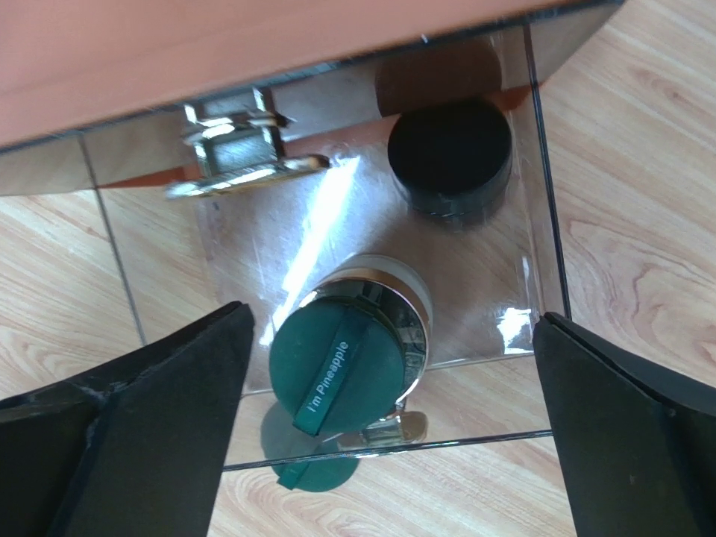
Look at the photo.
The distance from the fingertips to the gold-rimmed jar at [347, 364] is thirty-two millimetres.
